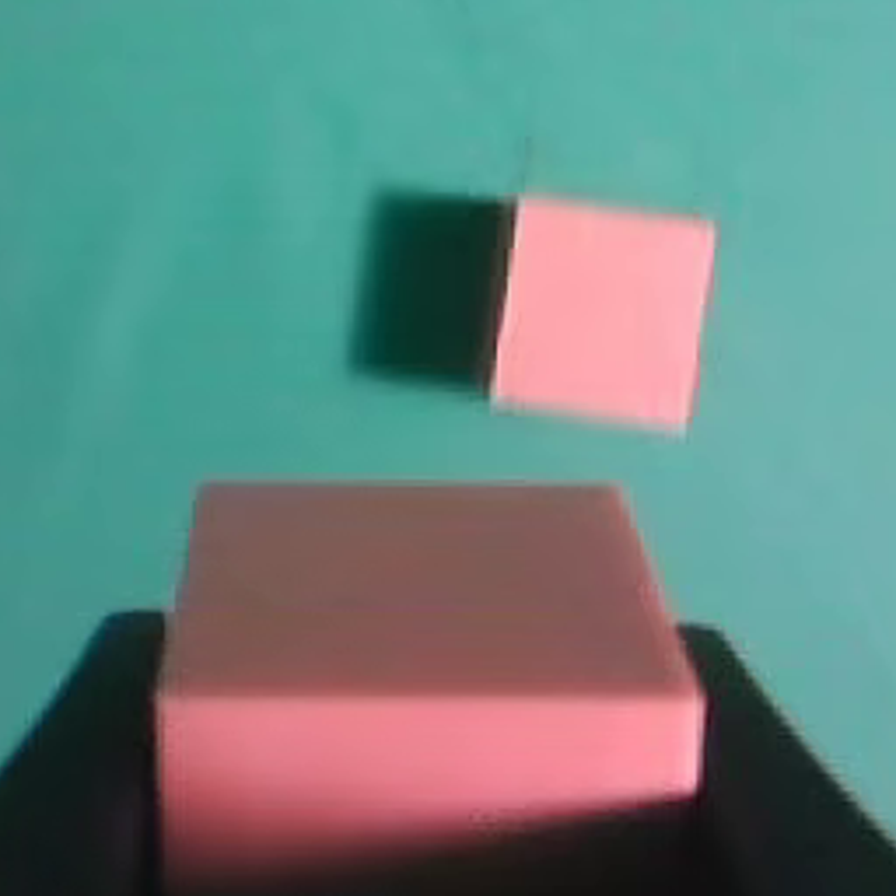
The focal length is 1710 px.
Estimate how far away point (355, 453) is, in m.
0.288
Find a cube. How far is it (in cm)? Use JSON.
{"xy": [603, 306], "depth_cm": 26.6}
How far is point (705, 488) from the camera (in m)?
0.293
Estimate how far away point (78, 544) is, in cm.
28.5
